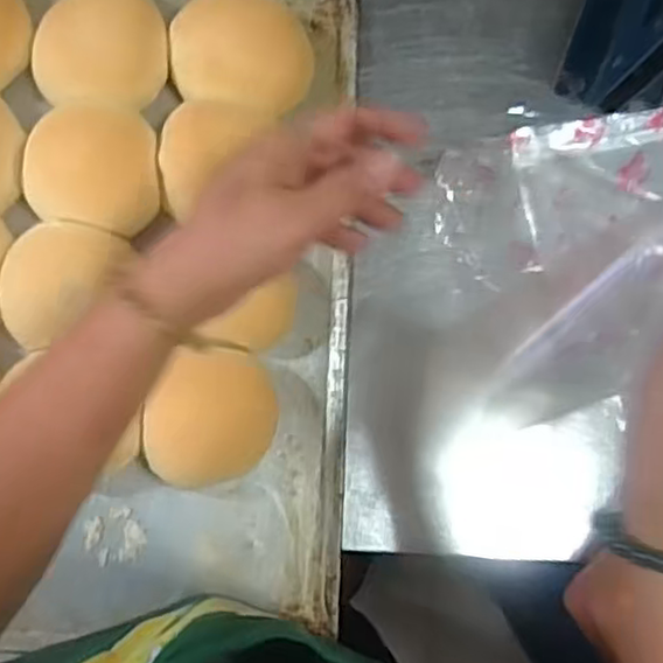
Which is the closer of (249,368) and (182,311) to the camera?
(182,311)

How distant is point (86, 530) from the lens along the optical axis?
1.553 ft

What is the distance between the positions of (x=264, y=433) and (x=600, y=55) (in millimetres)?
352

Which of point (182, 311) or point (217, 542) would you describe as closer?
point (182, 311)

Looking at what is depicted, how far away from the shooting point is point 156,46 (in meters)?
0.502

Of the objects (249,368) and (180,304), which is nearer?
(180,304)

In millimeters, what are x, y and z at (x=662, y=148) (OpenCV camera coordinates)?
(218, -123, 554)

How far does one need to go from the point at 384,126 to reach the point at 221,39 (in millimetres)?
166

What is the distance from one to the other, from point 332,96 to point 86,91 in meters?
0.165

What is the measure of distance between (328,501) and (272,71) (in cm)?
27.4

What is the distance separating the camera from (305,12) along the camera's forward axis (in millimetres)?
546

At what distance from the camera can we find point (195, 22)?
0.493 metres

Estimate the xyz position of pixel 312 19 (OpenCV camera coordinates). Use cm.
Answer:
(-1.6, -21.8, 54.6)

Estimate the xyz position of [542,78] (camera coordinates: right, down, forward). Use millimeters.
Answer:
(142, -175, 561)

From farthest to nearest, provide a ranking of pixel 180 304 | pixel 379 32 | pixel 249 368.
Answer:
pixel 379 32
pixel 249 368
pixel 180 304

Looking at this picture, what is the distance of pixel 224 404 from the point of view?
46.5 cm

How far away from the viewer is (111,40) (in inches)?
18.91

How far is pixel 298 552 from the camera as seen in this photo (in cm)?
49.1

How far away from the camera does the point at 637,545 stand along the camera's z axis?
0.950 ft

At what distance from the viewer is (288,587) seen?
48.5cm

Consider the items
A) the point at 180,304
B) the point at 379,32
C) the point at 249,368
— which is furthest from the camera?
the point at 379,32

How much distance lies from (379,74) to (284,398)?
23.5 centimetres

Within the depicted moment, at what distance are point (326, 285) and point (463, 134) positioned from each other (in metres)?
0.143
